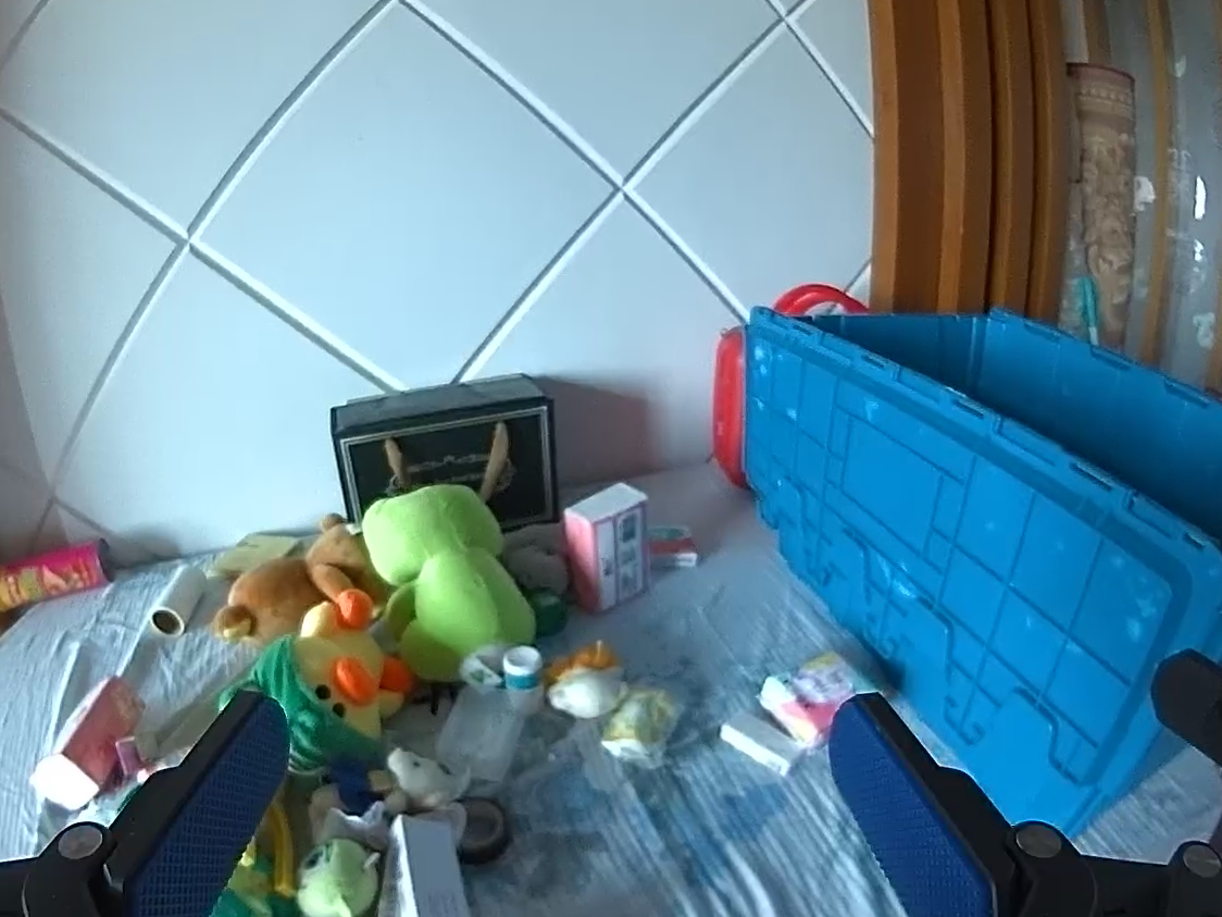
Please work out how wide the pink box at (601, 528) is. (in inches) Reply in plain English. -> Measured across, the pink box at (601, 528) comes to 3.6 in.
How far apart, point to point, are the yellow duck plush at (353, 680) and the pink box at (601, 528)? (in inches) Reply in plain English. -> The estimated distance from the pink box at (601, 528) to the yellow duck plush at (353, 680) is 11.8 in.
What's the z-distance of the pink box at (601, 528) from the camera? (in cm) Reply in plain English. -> Relative to the camera, the pink box at (601, 528) sits at a depth of 68.8 cm.
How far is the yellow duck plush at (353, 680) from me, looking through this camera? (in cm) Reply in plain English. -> Looking through the camera, the yellow duck plush at (353, 680) is about 50.7 cm away.
